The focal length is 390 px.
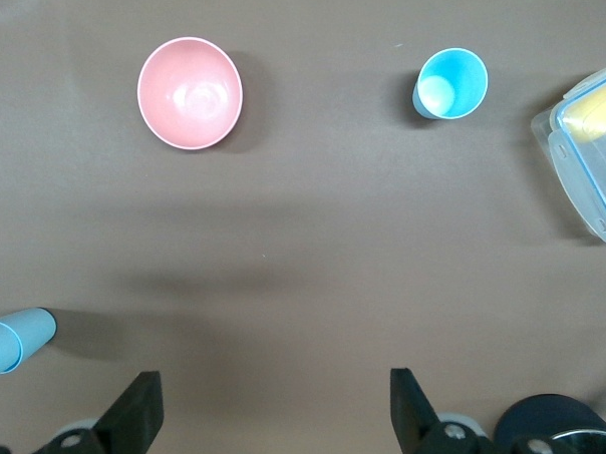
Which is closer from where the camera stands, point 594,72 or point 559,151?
point 559,151

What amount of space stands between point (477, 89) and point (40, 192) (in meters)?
0.613

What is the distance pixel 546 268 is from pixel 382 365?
267mm

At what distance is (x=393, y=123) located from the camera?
51.8 centimetres

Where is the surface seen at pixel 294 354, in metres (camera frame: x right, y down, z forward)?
(-0.013, 0.192, 0.581)

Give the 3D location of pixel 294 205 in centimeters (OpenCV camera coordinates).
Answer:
(-1.2, -2.9, 54.6)

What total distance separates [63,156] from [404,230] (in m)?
0.501

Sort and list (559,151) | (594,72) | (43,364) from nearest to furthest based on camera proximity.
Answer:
(559,151), (594,72), (43,364)

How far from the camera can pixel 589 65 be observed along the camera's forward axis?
48.8 centimetres

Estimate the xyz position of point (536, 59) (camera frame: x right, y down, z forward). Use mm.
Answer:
(297, -213, 492)

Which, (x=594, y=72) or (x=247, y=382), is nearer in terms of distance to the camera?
(x=594, y=72)

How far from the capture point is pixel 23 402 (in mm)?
632

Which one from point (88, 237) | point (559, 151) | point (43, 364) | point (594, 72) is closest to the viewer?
point (559, 151)

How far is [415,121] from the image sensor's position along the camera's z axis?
51.6 centimetres

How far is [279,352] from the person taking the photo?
582mm

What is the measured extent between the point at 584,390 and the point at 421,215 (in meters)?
0.353

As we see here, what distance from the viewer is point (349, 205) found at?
54.0 cm

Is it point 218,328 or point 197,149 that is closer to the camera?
point 197,149

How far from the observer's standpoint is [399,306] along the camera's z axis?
55.6 cm

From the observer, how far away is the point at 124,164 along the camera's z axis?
21.89 inches

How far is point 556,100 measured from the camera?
49.8cm

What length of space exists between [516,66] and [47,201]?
0.679 metres

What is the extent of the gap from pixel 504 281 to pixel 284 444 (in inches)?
16.41
